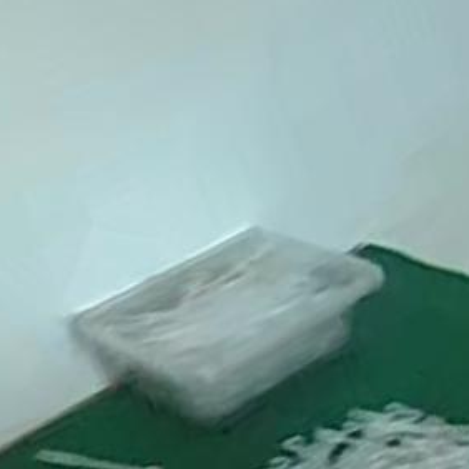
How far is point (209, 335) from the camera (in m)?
0.726
